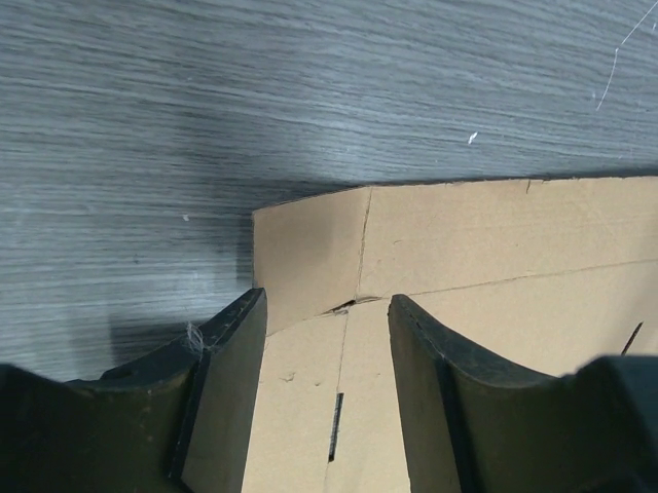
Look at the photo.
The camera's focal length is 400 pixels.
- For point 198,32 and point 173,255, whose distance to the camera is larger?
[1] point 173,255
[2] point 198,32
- [1] point 173,255
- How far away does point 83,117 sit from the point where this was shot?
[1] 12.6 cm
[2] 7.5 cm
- [1] 12.6 cm
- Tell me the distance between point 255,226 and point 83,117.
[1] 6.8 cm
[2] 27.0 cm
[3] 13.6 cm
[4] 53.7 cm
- [1] 6.8 cm
